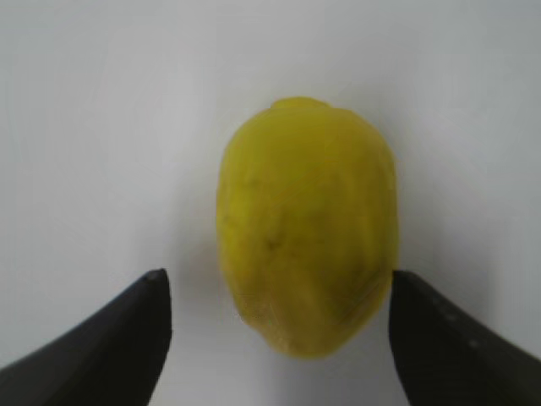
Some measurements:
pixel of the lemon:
(306, 227)
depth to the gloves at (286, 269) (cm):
gloves not found
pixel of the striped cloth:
not found
